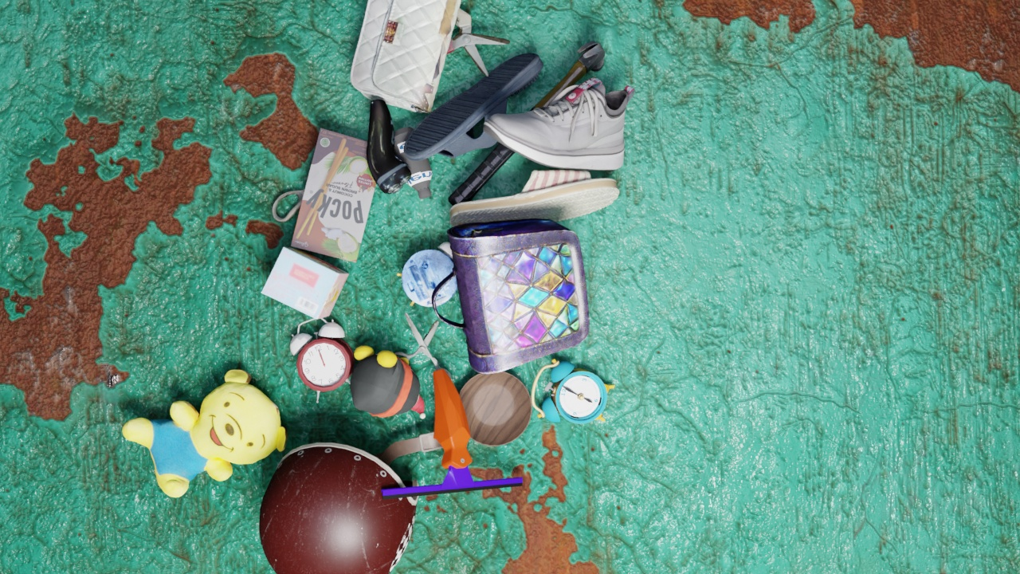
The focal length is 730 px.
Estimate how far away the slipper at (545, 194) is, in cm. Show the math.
Opposite edges: (453, 205), (617, 196)
True size across the line of sight ≈ 25.3 cm
Size in the image = √((617 - 453)² + (205 - 196)²) = 164 px
Distance from the camera = focal length × true size / size in the image = 730 × 25.3 / 164 = 112.6 cm
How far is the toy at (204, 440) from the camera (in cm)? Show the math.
Opposite edges: (154, 472), (279, 409)
True size across the line of sight ≈ 21.3 cm
Size in the image = √((279 - 154)² + (472 - 409)²) = 140 px
Distance from the camera = focal length × true size / size in the image = 730 × 21.3 / 140 = 111.1 cm
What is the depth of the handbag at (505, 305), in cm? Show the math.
Opposite edges: (505, 221), (505, 371)
True size across the line of sight ≈ 22.4 cm
Size in the image = 371 - 221 = 150 px
Distance from the camera = focal length × true size / size in the image = 730 × 22.4 / 150 = 109.0 cm
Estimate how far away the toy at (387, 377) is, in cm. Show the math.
Opposite edges: (349, 382), (419, 382)
True size across the line of sight ≈ 10.7 cm
Size in the image = 419 - 349 = 70 px
Distance from the camera = focal length × true size / size in the image = 730 × 10.7 / 70 = 111.6 cm
